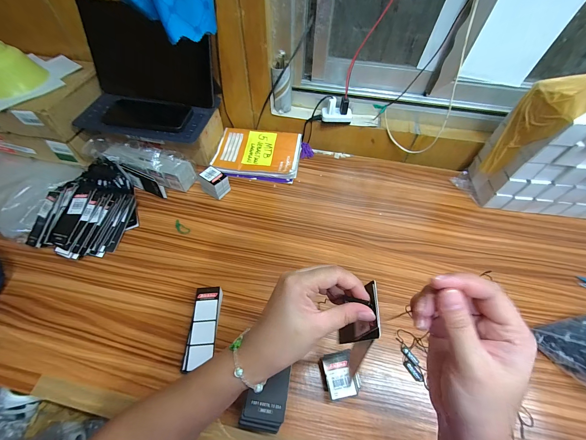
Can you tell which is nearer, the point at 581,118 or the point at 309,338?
the point at 309,338

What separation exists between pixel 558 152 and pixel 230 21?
636mm

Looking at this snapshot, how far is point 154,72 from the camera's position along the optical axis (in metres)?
0.603

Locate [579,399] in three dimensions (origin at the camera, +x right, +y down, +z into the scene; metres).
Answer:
(0.418, 0.261, 0.364)

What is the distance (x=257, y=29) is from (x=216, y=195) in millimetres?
336

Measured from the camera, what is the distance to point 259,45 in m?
0.502

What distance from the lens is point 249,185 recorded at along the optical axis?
1.924 feet

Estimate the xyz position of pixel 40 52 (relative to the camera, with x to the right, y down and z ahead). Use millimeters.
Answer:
(-645, -425, 635)

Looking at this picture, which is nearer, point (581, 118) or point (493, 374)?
point (493, 374)

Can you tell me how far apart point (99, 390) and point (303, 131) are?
62.8cm

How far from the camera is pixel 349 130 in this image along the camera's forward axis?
621 millimetres

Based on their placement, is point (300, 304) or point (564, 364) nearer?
point (300, 304)

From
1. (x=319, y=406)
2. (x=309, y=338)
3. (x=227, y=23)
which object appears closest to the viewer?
(x=309, y=338)

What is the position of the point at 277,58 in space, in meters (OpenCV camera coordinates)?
(-0.033, -0.357, 0.552)

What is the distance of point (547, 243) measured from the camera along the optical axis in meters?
0.511

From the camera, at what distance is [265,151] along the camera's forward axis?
2.065ft

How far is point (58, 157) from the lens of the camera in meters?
0.588

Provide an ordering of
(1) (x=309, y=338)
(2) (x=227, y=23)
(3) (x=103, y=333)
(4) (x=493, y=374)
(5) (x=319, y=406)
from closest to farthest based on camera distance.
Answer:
(4) (x=493, y=374) < (1) (x=309, y=338) < (5) (x=319, y=406) < (3) (x=103, y=333) < (2) (x=227, y=23)

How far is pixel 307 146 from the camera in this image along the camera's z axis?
0.650 m

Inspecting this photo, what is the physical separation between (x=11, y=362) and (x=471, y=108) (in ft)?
3.218

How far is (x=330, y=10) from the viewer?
19.83 inches

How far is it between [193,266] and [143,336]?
132 mm

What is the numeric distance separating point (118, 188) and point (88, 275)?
0.182 meters
